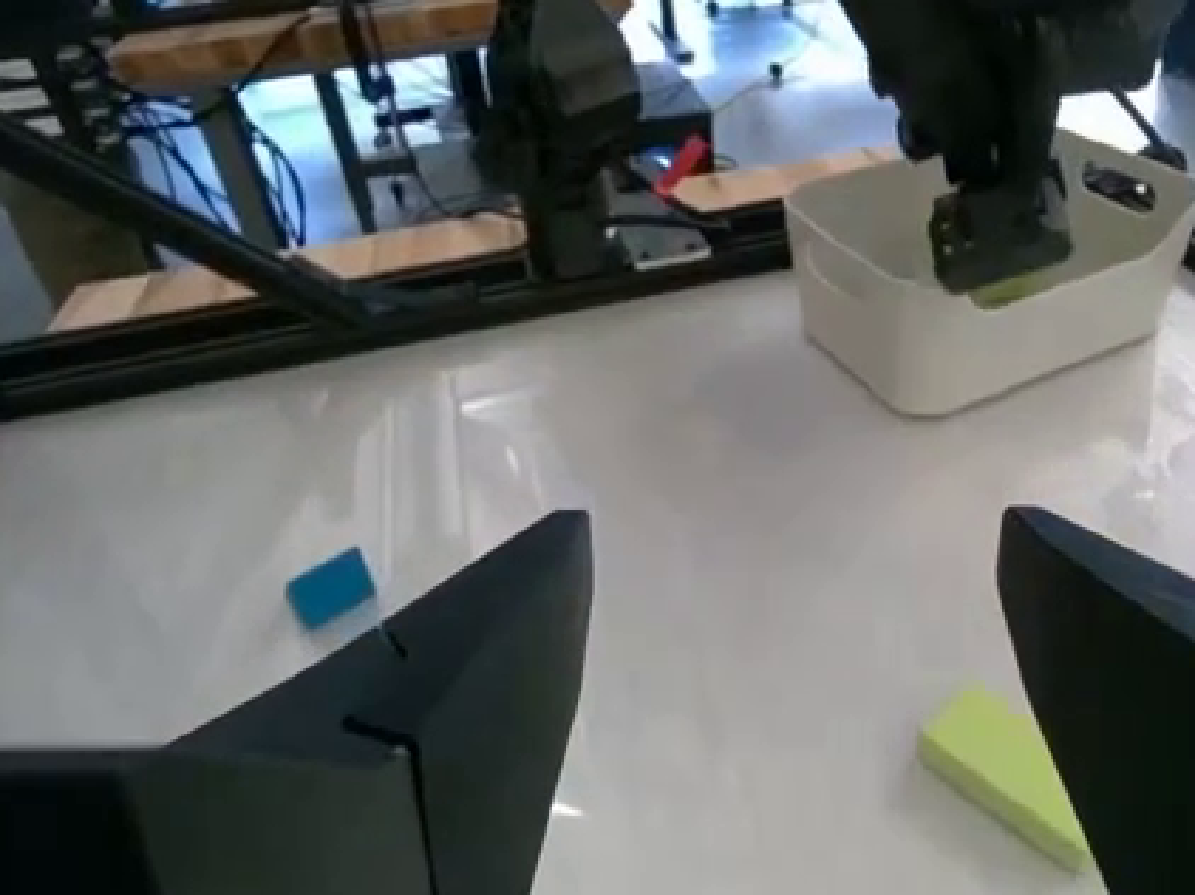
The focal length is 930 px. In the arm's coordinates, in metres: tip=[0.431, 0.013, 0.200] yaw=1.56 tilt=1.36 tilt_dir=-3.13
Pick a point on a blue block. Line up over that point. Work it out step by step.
Blue block: at (329, 590)
Where the gripper would land: below the picture
Gap right in the picture ≈ -0.193 m
Gap up in the picture ≈ 0.193 m
Picture right, in the arm's axes = (cos(yaw), sin(yaw)) = (cos(1.56), sin(1.56)) = (0.011, 1.000)
Picture up, in the arm's axes = (-sin(yaw), cos(yaw)) = (-1.000, 0.011)
Move = gap right × picture right + gap up × picture up = -0.193 × (0.011, 1.000) + 0.193 × (-1.000, 0.011) = (-0.195, -0.191) m
New position = tip + move = (0.431, 0.013) + (-0.195, -0.191) = (0.236, -0.178) m
Length of the move = √((-0.195)² + (-0.191)²) = 0.273 m
Already lined up (within 0.02 m)? 0.273 ≥ 0.02, so no
